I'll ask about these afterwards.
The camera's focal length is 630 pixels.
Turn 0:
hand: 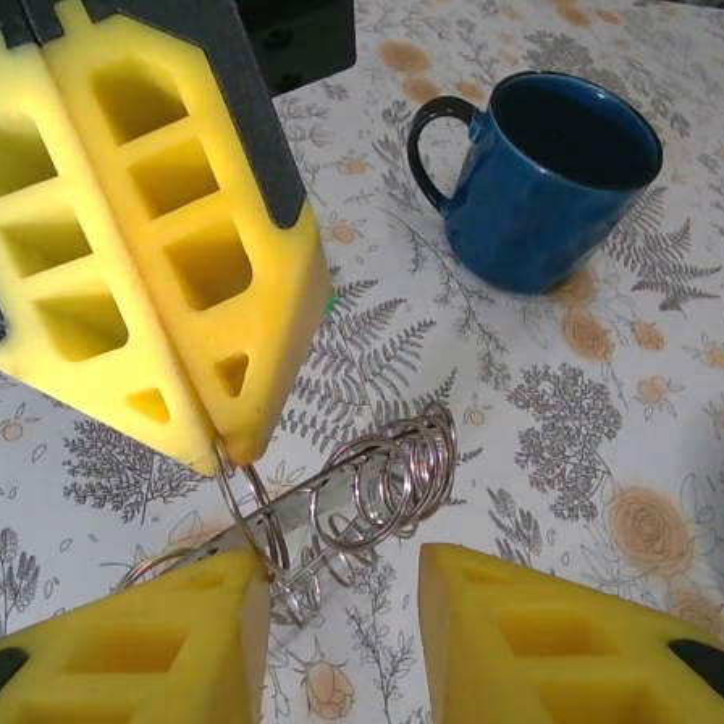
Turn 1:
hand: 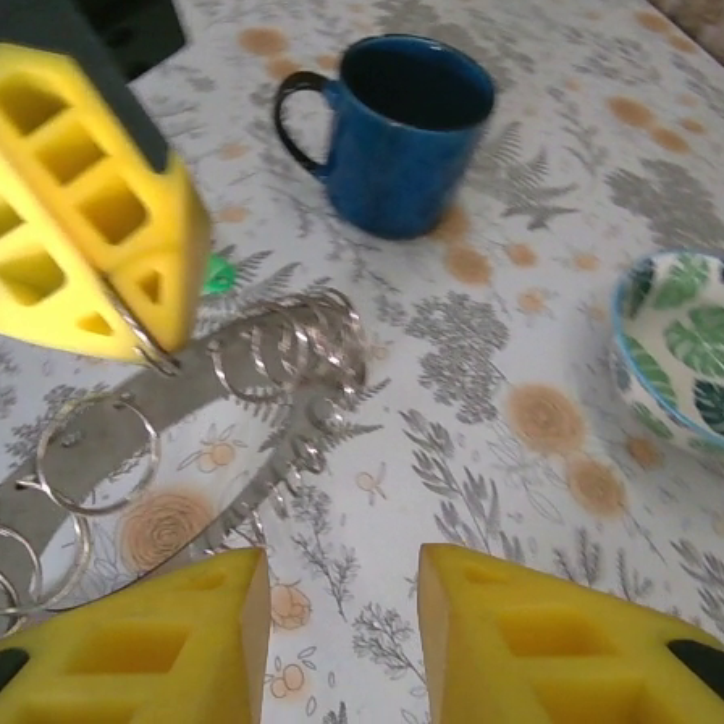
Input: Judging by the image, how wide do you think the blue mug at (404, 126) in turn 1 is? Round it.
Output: Around 11 cm.
